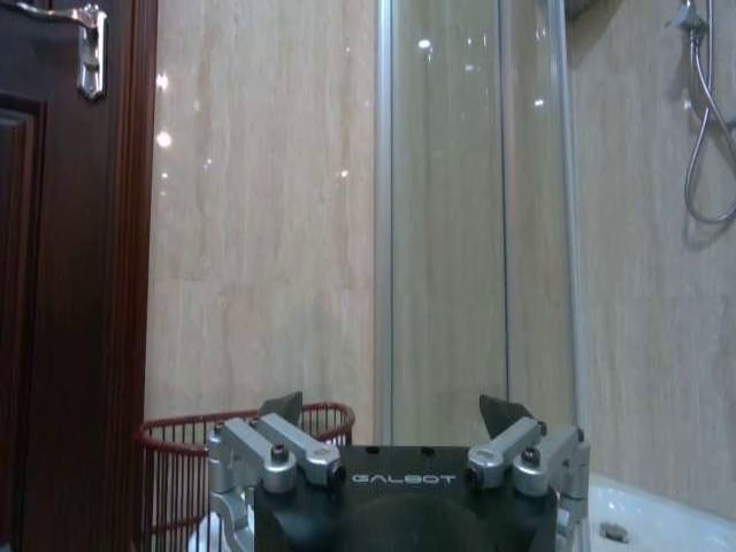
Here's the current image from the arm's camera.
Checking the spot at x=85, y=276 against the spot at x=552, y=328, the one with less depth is the spot at x=552, y=328.
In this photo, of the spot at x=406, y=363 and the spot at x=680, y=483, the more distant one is the spot at x=680, y=483.
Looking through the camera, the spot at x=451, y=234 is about 749 millimeters away.
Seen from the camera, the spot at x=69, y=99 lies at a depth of 739 millimeters.
